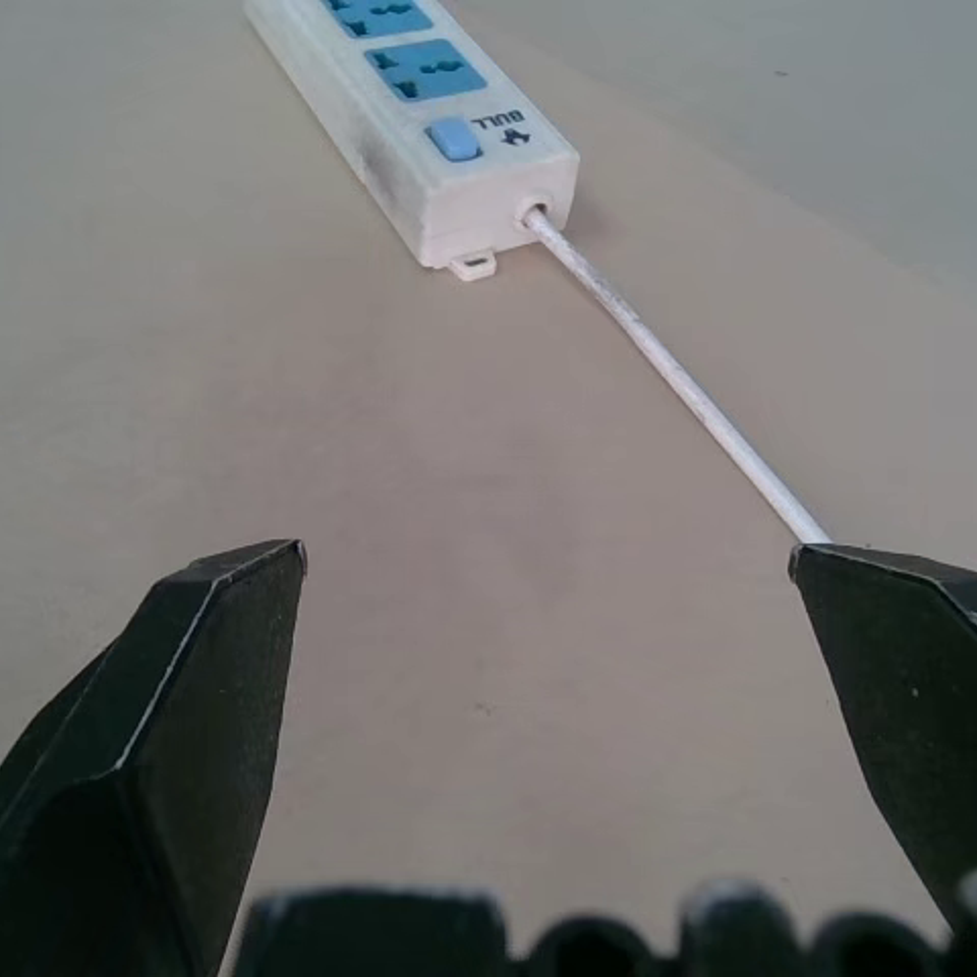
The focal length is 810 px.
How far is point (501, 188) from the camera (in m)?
0.262
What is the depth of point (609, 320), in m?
0.280
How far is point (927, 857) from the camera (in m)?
0.077
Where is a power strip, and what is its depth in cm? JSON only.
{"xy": [444, 141], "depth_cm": 25.5}
